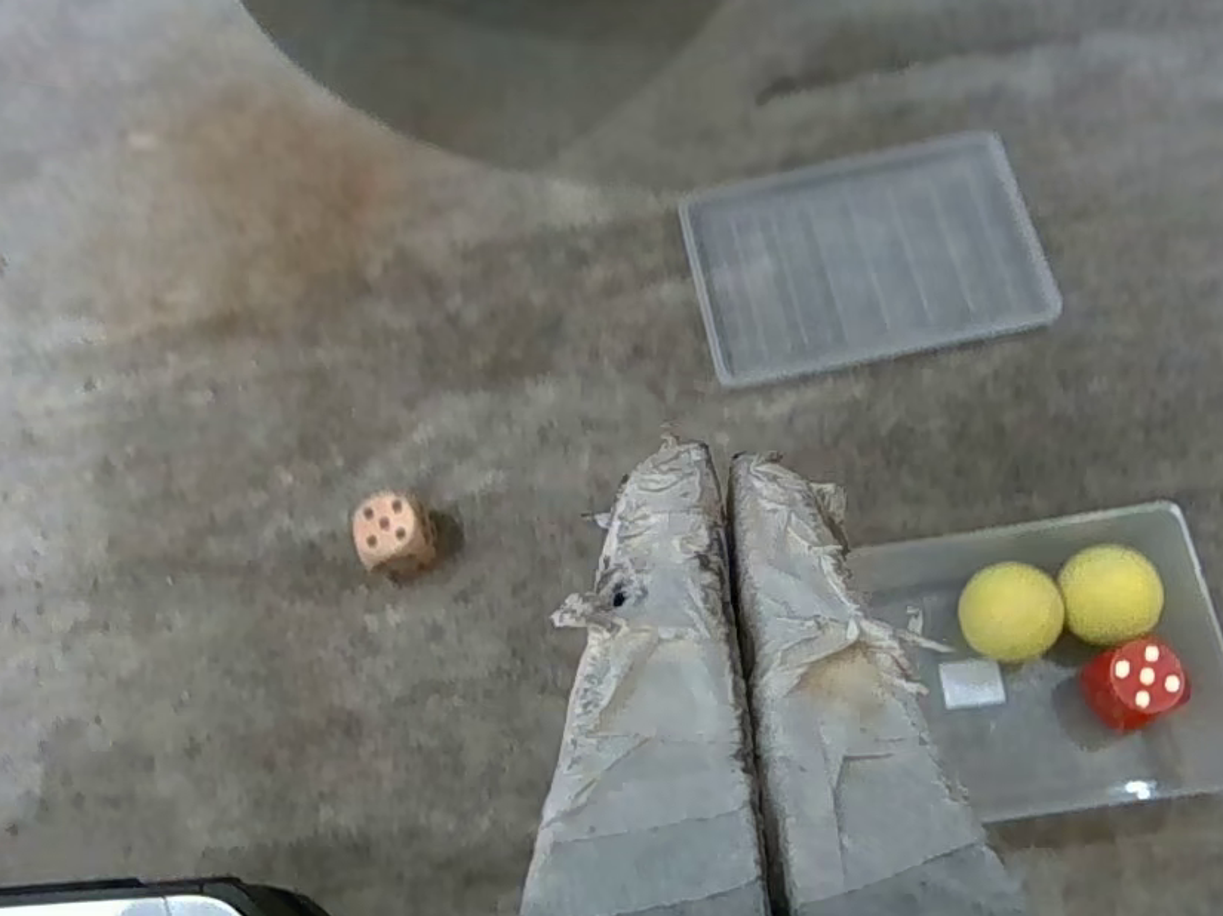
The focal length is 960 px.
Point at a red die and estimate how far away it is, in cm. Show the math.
Position in the image: (1131, 679)
Edge pixels: (1091, 708), (1177, 658)
Apparent size = √((1177 − 1091)² + (708 − 658)²) = 99 px
Physical size ≈ 6.0 cm
Distance from the camera = focal length × physical size / apparent size = 960 × 6.0 / 99 = 58.2 cm
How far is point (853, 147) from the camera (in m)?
0.809
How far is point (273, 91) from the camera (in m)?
0.894
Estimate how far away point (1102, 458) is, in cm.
70.3
